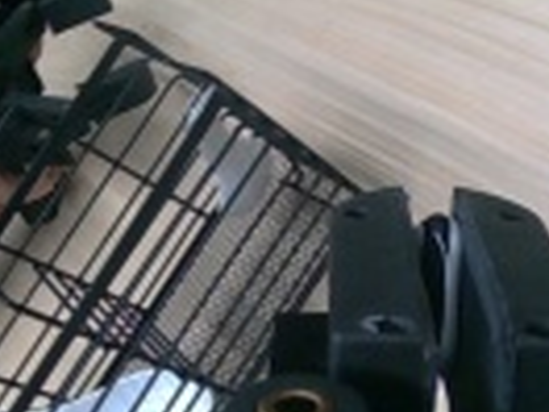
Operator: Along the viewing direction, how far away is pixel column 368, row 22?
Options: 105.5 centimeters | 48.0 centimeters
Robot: 48.0 centimeters
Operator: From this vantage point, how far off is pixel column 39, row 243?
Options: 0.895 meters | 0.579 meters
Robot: 0.579 meters
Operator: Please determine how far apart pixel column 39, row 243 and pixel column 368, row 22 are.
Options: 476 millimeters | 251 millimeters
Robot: 251 millimeters
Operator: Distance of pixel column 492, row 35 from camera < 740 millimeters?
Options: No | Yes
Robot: Yes
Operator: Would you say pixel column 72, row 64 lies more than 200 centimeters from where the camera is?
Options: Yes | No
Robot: No
